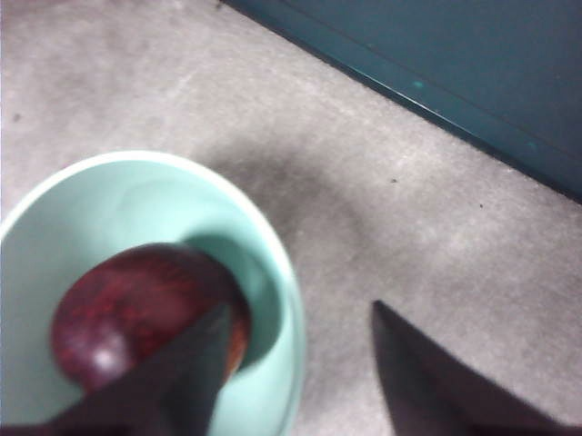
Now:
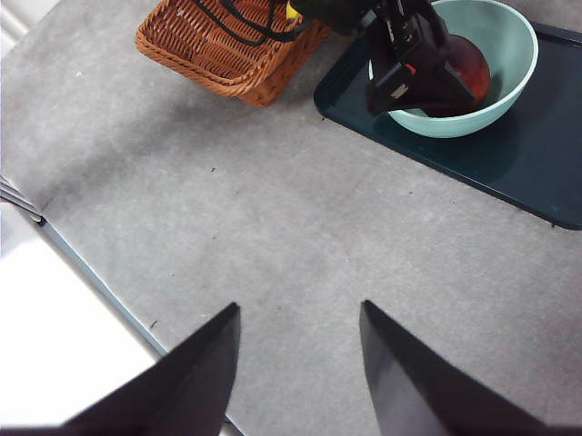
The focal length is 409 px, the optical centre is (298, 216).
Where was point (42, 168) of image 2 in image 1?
out of view
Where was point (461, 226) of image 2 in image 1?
[495, 260]
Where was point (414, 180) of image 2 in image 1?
[401, 153]
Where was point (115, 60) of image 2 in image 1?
out of view
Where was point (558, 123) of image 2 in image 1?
out of view
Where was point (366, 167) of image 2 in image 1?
[306, 122]
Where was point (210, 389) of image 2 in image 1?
on the gripper
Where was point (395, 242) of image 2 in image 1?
[364, 287]
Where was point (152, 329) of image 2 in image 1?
out of view
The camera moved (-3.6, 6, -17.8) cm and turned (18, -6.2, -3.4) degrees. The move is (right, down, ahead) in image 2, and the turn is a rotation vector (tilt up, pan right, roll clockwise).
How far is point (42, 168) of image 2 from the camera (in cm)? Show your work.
Same point in image 1: out of view, so can't triangulate
Depth by eye ~ 49.7 cm
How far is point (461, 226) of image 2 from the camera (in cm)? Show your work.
Same point in image 1: (495, 260)
Lens distortion: small
Corrected for the turn = (495, 260) rotated by (-18, 6.2, 3.4) degrees = (569, 423)
Shift in y = 423 - 226 = 197 px
Pixels from centre = 423 - 216 = 207 px
Depth = (focal length * move down - pixels from centre * move ahead) / shift = (409 * 6 - 207 * (-17.8)) / 197 = (2454 - (-3684.6)) / 197 = 6138.6 / 197 = 31.2 cm
